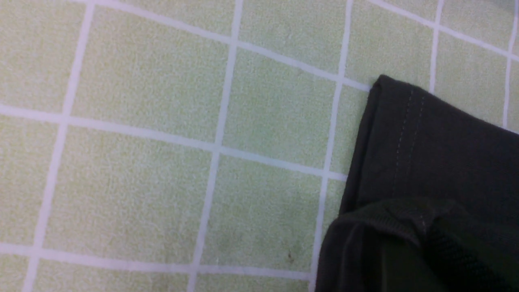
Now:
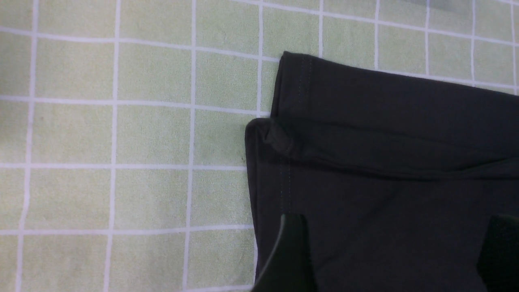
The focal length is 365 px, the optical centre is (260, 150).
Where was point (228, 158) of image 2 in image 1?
[266, 252]
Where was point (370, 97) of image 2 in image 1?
[497, 170]
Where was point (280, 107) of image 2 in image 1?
[364, 170]
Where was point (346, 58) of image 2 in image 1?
[466, 103]
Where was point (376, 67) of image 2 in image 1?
[505, 124]
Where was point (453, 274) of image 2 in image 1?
out of view
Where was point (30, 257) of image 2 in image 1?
out of view
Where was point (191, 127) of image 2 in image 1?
[207, 188]
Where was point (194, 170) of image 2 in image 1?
[199, 275]
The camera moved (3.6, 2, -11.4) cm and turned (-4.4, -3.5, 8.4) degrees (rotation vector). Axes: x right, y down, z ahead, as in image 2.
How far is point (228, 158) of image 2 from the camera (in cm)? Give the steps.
Match in image 1: (266, 252)
Lens distortion: small
Without the rotation = (266, 252) rotated by (4.4, 3.5, -8.4) degrees = (301, 219)
Parallax in x = 301 - 228 = 73 px
Pixels from centre = 301 - 260 = 41 px
Depth = (focal length * move right - pixels from centre * move ahead) / parallax = (365 * 3.6 - 41 * (-11.4)) / 73 = (1314 - (-467.4)) / 73 = 1781.4 / 73 = 24.4 cm
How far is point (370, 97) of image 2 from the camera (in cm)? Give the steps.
Match in image 1: (497, 170)
Lens distortion: small
Without the rotation = (497, 170) rotated by (4.4, 3.5, -8.4) degrees = (529, 104)
Parallax in x = 529 - 370 = 159 px
Pixels from centre = 529 - 260 = 269 px
Depth = (focal length * move right - pixels from centre * move ahead) / parallax = (365 * 3.6 - 269 * (-11.4)) / 159 = (1314 - (-3066.6)) / 159 = 4380.6 / 159 = 27.6 cm
